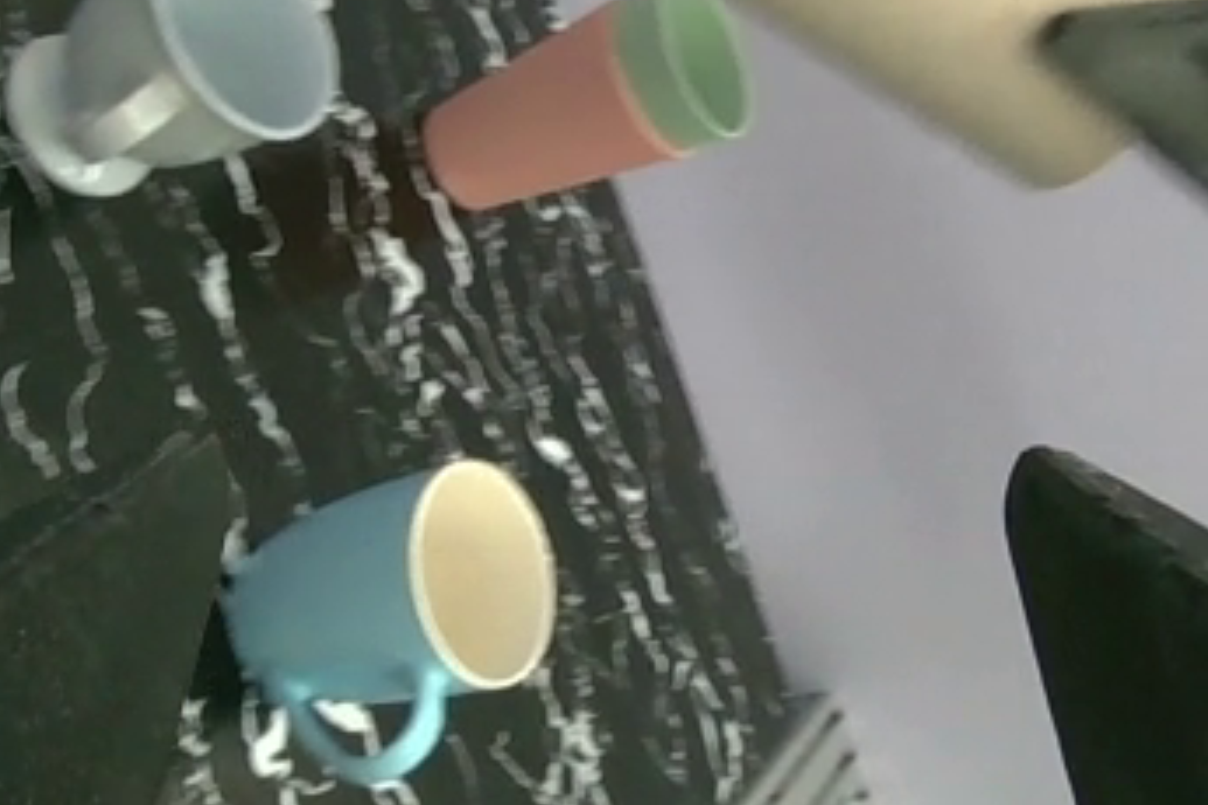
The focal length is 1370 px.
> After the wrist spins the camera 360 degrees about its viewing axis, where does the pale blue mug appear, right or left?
left
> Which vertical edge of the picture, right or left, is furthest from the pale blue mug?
right
